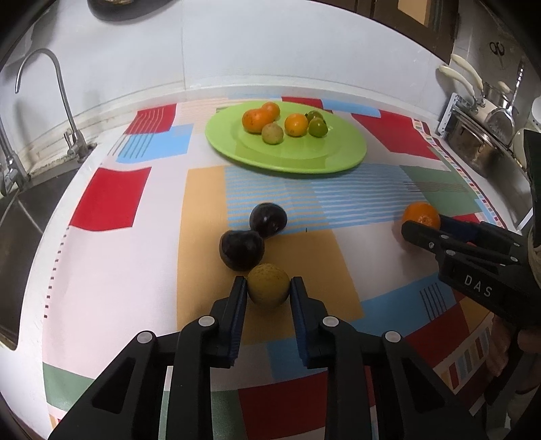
* **farthest of the green plate located at (x=304, y=158) and the point at (x=130, y=118):** The point at (x=130, y=118).
* **lens-to-yellow-green fruit located at (x=268, y=285) distance:** 11.0 cm.
* **the point at (x=433, y=320) z-depth:** 12.2 cm.
* **farther object (the point at (x=185, y=255) | the point at (x=342, y=195)):** The point at (x=342, y=195).
* **the point at (x=159, y=172) distance from viewpoint:** 21.0 cm.
* **the point at (x=157, y=282) distance from lens:** 13.3 cm.
* **the point at (x=304, y=68) depth from viewpoint:** 32.4 cm.
